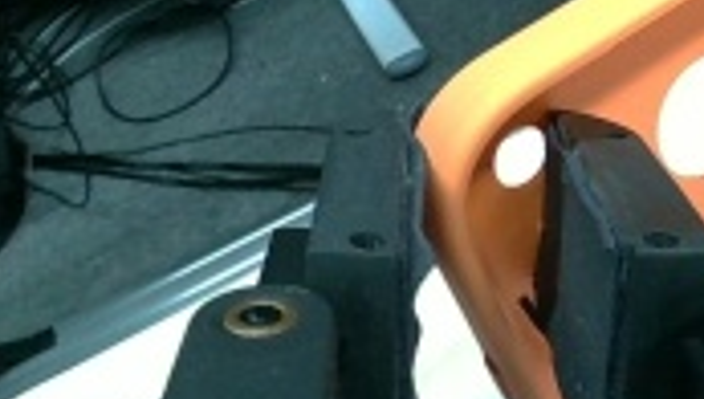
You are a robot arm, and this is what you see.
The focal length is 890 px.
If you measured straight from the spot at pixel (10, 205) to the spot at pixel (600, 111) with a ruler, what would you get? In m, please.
1.40 m
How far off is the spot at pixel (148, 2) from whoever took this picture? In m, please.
1.70 m
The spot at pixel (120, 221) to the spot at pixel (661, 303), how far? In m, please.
1.31 m
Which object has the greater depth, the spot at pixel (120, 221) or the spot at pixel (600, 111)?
the spot at pixel (120, 221)
